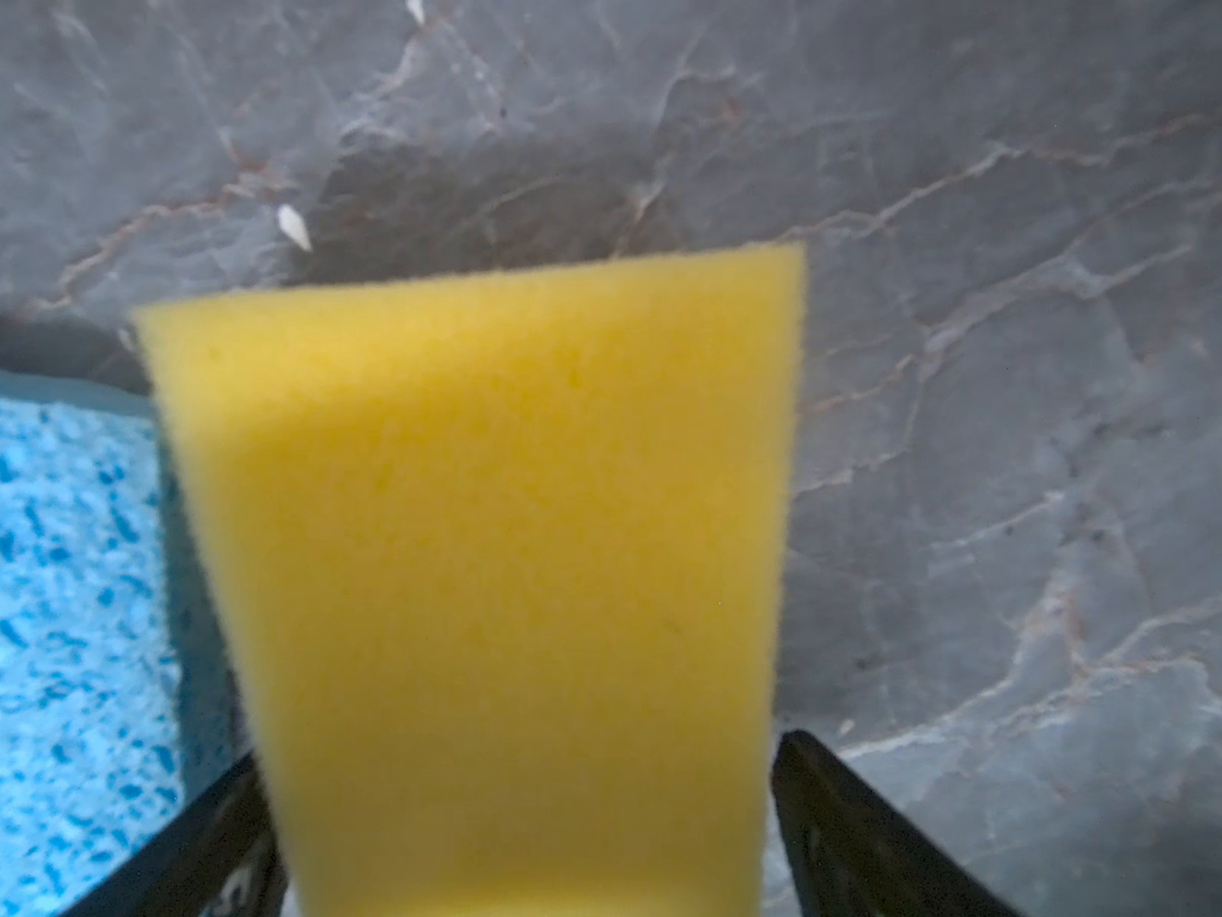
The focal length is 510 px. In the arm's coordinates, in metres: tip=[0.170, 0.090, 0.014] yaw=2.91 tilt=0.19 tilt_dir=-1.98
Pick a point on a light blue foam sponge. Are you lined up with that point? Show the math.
Light blue foam sponge: at (38, 679)
Spot straight below the gripper: (551, 712)
Error right in the image ≈ -0.082 m
Error up in the image ≈ 0.021 m
Image right, in the arm's axes = (cos(yaw), sin(yaw)) = (cos(2.91), sin(2.91)) = (-0.973, 0.230)
Image up, in the arm's axes = (-sin(yaw), cos(yaw)) = (-0.230, -0.973)
Move = error right × image right + error up × image up = -0.082 × (-0.973, 0.230) + 0.021 × (-0.230, -0.973) = (0.075, -0.039) m
New position = tip + move = (0.170, 0.090) + (0.075, -0.039) = (0.245, 0.051) m
Length of the move = √(0.075² + (-0.039)²) = 0.085 m
Lined up (within 0.02 m)? 0.085 ≥ 0.02, so no
